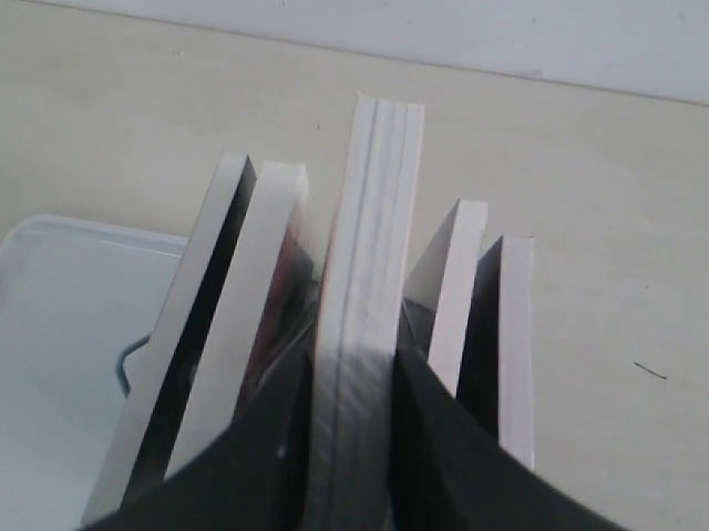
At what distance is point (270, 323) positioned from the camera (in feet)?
0.712

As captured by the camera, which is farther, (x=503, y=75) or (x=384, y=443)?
(x=503, y=75)

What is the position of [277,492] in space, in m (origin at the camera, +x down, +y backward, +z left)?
(0.031, -0.067, 0.009)

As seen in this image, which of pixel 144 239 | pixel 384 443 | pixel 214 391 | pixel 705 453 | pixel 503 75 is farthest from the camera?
pixel 503 75

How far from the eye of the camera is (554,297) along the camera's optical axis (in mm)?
409

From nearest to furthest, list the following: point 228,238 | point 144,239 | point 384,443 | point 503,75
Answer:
1. point 384,443
2. point 228,238
3. point 144,239
4. point 503,75

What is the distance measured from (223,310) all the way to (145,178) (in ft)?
1.003

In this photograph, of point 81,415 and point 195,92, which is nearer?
point 81,415

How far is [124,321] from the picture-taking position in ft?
1.359

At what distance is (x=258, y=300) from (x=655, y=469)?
1.020 feet

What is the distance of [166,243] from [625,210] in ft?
1.190

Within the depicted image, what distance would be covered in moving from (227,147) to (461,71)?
21.8 centimetres

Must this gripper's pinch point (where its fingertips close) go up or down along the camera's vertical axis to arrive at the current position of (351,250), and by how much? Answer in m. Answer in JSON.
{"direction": "up", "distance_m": 0.030}

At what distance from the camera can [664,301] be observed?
40.3 centimetres

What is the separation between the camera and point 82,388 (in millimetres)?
396

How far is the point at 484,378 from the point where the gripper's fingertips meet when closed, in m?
0.096

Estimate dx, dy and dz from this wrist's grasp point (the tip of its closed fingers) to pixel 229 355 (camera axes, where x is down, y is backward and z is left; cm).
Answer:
(0.9, -7.5, 4.3)

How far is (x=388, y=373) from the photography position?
0.099 meters

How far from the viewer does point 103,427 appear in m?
0.384

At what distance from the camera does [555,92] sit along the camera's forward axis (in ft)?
1.561

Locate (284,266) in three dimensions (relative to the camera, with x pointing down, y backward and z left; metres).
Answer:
(0.010, -0.223, 0.028)

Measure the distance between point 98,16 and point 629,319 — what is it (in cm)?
54.7

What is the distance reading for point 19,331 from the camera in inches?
16.19

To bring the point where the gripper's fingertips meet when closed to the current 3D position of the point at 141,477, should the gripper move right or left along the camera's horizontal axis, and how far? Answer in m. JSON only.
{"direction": "left", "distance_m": 0.071}

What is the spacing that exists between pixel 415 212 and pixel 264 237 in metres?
0.244

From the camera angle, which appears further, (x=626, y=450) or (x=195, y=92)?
(x=195, y=92)

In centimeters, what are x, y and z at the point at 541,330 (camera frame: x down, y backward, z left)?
(6.4, -40.1, -13.8)
